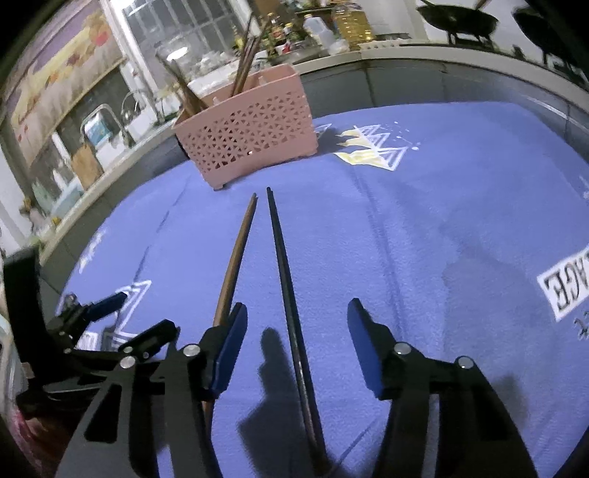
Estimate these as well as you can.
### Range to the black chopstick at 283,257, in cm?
17.0

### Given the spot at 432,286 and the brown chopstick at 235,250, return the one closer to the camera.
spot at 432,286

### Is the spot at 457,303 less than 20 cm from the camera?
yes

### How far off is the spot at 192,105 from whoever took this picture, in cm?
25.5

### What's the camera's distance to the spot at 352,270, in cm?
14.3

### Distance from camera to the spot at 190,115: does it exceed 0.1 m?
yes

